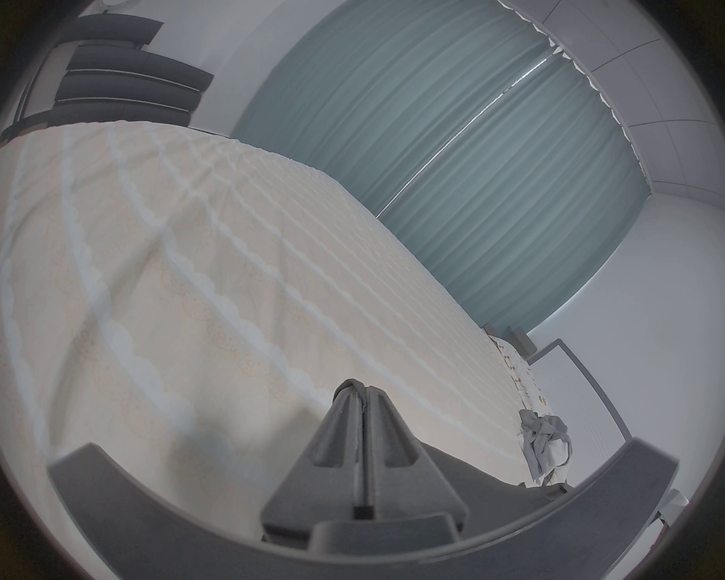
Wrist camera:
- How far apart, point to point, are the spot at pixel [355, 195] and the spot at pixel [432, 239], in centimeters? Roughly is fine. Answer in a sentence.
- Measured in 3D, the distance from the spot at pixel [355, 195] to the spot at pixel [432, 239] is 69 centimeters.
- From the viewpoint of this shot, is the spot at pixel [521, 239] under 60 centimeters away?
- nope
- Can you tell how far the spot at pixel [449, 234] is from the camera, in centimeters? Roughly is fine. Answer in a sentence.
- The camera is separated from the spot at pixel [449, 234] by 140 centimeters.
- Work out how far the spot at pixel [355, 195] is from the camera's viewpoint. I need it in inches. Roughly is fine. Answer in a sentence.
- The spot at pixel [355, 195] lies at roughly 57 inches from the camera.
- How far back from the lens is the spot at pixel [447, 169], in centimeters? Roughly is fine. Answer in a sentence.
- The camera sees the spot at pixel [447, 169] at a depth of 124 centimeters.
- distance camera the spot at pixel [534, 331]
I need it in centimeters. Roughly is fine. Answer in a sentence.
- The z-distance from the camera to the spot at pixel [534, 331] is 151 centimeters.
